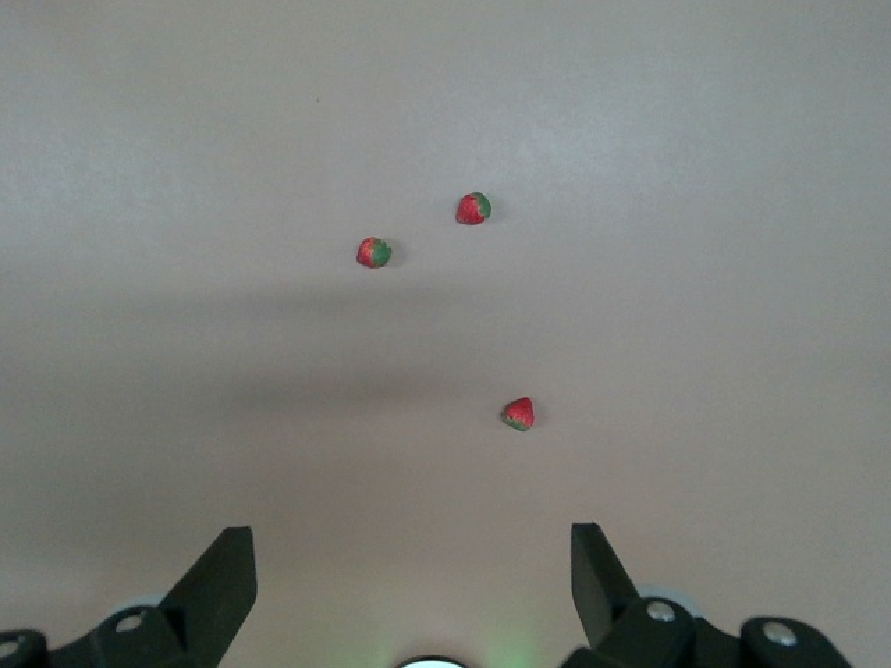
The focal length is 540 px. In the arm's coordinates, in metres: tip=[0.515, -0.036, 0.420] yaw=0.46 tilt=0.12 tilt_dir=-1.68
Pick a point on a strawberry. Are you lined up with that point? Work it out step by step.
Strawberry: pixel (475, 208)
Where the gripper would land: (460, 305)
Gap right in the image ≈ 0.017 m
Gap up in the image ≈ 0.102 m
Image right, in the arm's axes = (cos(yaw), sin(yaw)) = (cos(0.46), sin(0.46)) = (0.896, 0.444)
Image up, in the arm's axes = (-sin(yaw), cos(yaw)) = (-0.444, 0.896)
Move = gap right × image right + gap up × image up = 0.017 × (0.896, 0.444) + 0.102 × (-0.444, 0.896) = (-0.030, 0.099) m
New position = tip + move = (0.515, -0.036) + (-0.030, 0.099) = (0.485, 0.063) m
Length of the move = √((-0.030)² + 0.099²) = 0.103 m
Lined up (within 0.02 m)? 0.103 ≥ 0.02, so no
